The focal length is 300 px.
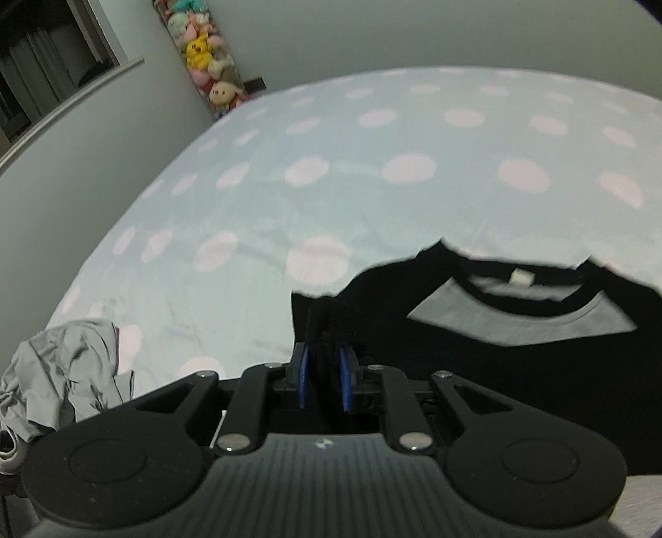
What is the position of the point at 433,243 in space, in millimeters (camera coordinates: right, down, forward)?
(100, -30, 276)

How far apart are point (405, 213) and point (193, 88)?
189.4cm

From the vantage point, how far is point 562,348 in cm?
17.2

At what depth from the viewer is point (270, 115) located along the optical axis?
0.666 m

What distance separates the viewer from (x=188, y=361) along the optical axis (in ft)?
0.898

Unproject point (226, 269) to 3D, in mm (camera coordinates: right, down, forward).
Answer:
(-114, -7, 342)

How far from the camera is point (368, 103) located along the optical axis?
54.3cm

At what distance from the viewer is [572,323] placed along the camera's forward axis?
0.180 metres

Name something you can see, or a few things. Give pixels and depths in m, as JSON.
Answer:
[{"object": "black sleeve", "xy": [331, 326], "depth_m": 0.135}, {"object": "spotted bed", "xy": [331, 174], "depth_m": 0.403}]

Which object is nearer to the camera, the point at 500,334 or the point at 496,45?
the point at 500,334

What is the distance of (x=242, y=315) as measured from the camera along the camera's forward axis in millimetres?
292

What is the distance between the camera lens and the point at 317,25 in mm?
1260

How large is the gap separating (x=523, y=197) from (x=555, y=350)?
0.181m

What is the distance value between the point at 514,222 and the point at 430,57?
1466mm

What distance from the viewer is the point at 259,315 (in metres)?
0.285

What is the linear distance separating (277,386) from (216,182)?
49.3cm

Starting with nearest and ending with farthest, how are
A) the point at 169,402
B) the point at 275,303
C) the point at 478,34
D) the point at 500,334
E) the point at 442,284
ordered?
1. the point at 169,402
2. the point at 500,334
3. the point at 442,284
4. the point at 275,303
5. the point at 478,34
